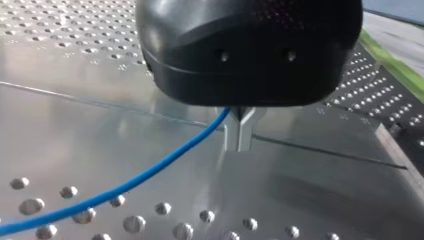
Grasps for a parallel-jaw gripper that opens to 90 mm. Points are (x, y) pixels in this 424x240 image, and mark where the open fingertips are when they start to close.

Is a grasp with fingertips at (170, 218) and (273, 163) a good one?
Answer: No

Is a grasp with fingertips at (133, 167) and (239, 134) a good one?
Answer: Yes

